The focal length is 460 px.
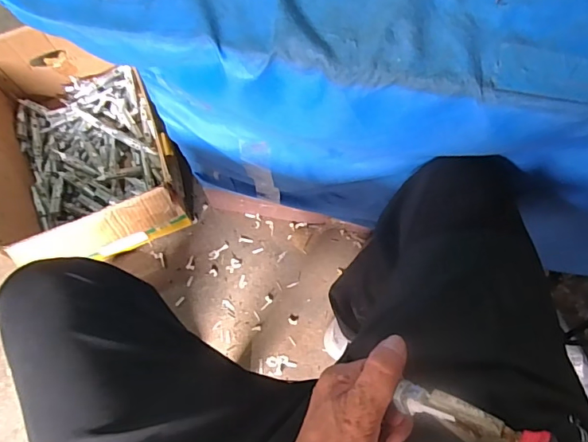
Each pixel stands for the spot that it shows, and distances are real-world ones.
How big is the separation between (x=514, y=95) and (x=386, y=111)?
0.333 feet

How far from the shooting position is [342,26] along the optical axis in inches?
14.84

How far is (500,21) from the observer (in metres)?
0.373

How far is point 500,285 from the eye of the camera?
0.416 m

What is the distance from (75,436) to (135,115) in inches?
31.79

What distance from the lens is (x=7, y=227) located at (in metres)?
0.833

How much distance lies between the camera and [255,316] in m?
0.936

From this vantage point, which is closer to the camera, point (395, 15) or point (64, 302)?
point (395, 15)

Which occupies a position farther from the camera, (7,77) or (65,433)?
(7,77)

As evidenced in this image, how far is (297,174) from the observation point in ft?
2.193

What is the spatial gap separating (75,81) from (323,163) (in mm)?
709

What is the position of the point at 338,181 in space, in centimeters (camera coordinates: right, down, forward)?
(6.5, -5.7, 66.5)

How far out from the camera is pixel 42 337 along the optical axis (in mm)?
417

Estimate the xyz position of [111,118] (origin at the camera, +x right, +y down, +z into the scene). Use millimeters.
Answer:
(-398, -225, 1040)

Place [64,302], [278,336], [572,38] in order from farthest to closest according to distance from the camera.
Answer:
[278,336], [64,302], [572,38]

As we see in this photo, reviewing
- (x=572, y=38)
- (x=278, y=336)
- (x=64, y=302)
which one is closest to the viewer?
(x=572, y=38)

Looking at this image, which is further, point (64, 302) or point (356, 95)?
point (64, 302)

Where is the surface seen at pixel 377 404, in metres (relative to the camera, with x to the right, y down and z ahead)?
(0.052, 0.114, 0.286)

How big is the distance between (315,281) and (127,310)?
53.6 cm

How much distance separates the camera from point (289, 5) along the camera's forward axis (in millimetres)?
376

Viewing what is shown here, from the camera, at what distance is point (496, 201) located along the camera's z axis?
0.480 metres

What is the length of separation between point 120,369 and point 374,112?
0.313 meters

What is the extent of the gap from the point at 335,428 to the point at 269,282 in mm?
682
